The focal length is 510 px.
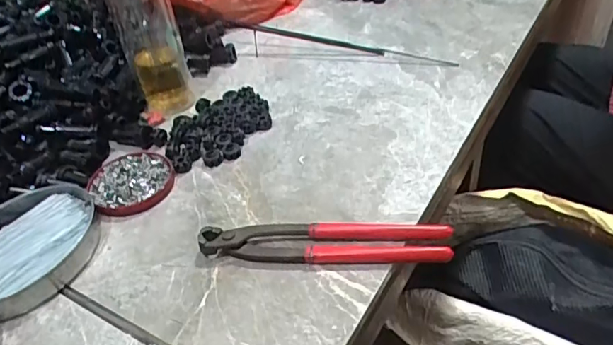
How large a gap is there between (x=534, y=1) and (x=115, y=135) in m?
0.580

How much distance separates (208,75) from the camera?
2.154 ft

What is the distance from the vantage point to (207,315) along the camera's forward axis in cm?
38.1

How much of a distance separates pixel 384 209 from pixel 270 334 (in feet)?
0.483

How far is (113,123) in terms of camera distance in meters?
0.553

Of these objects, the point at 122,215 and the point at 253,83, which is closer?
the point at 122,215

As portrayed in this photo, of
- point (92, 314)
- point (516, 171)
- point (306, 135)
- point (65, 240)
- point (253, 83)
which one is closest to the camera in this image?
point (92, 314)

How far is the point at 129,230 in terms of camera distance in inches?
18.01

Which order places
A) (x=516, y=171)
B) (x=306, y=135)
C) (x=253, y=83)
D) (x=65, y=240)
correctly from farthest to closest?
(x=516, y=171) → (x=253, y=83) → (x=306, y=135) → (x=65, y=240)

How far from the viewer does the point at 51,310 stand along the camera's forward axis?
0.401m

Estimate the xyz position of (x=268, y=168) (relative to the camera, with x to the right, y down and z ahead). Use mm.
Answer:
(-38, -4, 508)

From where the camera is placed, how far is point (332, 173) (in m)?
0.485

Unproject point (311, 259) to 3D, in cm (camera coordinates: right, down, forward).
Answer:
(0.4, 6.9, 40.2)

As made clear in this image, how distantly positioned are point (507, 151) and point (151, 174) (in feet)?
1.713

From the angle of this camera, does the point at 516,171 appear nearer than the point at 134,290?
No

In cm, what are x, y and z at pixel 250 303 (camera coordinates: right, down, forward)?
(-4.2, 10.0, 38.7)

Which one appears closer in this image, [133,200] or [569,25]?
[133,200]

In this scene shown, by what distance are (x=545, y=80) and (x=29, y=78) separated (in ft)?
2.558

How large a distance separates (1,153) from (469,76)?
51.1 cm

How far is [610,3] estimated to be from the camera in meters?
1.272

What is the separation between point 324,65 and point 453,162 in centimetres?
23.3

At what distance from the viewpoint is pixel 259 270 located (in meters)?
0.409

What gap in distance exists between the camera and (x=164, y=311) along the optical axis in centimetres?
38.8
